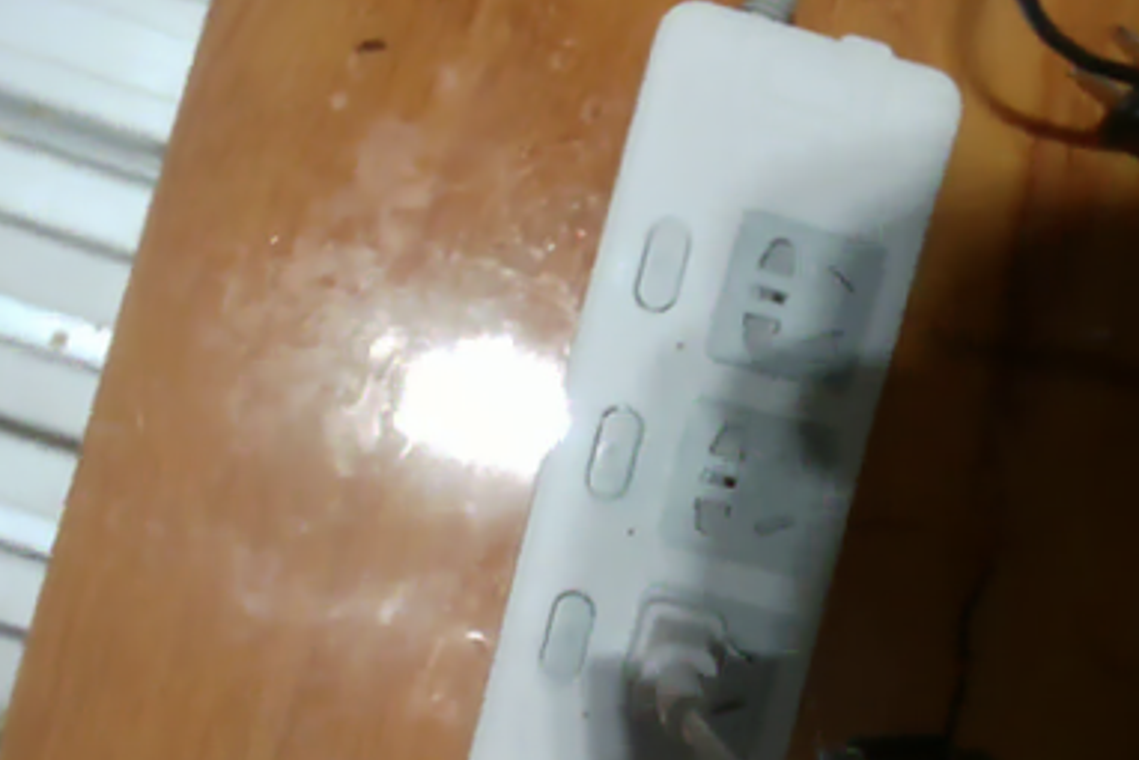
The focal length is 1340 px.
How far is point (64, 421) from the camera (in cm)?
32.5
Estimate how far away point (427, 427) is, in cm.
32.6
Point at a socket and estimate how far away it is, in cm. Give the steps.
Pixel: (717, 382)
Edges: (552, 450), (843, 528)
Span in the image = sqrt((843 - 552)^2 + (528 - 450)^2) = 301 px
True span ≈ 6.7 cm
Depth = focal length * true span / span in the image = 1340 * 6.7 / 301 = 29.8 cm
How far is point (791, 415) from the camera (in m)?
0.30
